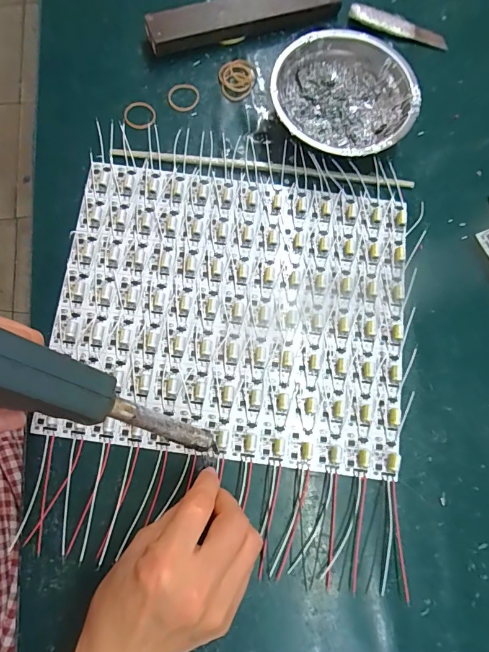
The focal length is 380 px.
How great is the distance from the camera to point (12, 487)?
0.32 metres

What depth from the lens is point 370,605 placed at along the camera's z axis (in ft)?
0.93

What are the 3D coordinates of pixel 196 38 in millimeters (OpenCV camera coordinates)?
(-48, -279, 374)

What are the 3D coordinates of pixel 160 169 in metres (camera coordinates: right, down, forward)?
(-0.079, -0.144, 0.349)

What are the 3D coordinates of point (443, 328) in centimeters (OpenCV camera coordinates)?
(16.7, 0.3, 34.0)

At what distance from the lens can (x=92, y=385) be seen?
0.644ft

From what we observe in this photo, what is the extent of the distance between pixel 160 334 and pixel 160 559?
0.538ft

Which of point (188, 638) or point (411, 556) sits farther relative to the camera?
point (411, 556)

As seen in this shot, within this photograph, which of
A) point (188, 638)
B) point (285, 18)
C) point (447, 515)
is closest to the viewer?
point (188, 638)

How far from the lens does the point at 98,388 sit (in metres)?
0.20

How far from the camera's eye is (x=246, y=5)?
37.5 cm

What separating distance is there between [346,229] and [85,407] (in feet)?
0.88

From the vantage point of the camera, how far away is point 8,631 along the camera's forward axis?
27.9 centimetres

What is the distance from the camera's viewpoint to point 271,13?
1.246 feet

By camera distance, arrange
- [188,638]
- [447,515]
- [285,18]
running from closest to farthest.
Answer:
1. [188,638]
2. [447,515]
3. [285,18]

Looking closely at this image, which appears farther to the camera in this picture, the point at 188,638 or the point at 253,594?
the point at 253,594

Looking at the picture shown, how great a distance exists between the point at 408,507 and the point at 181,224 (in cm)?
29.6

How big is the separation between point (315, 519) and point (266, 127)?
34.8cm

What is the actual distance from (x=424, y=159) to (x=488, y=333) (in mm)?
170

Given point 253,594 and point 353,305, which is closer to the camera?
point 253,594

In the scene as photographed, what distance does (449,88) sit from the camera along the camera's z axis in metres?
0.40

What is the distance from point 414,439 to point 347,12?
42.5cm

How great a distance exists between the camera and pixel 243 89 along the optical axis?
1.246 feet
